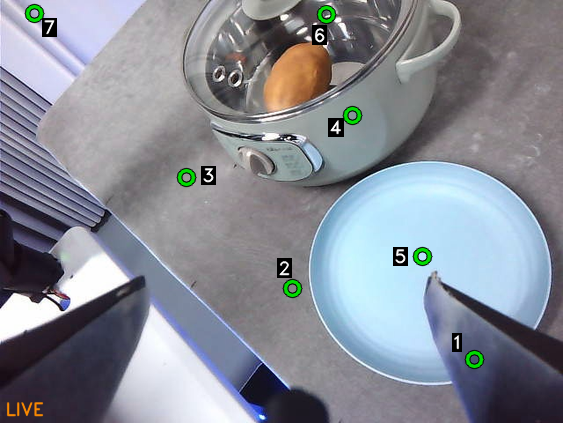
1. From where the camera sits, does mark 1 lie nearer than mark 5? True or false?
True.
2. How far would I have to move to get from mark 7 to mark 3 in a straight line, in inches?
I get 38.8 inches.
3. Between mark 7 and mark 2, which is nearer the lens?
mark 2
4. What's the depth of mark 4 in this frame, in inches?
13.4 inches or so.
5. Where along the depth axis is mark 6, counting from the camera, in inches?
17.9 inches.
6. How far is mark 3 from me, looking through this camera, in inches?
Mark 3 sits about 21.4 inches away.
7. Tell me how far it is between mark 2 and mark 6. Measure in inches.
Approximately 12.2 inches.
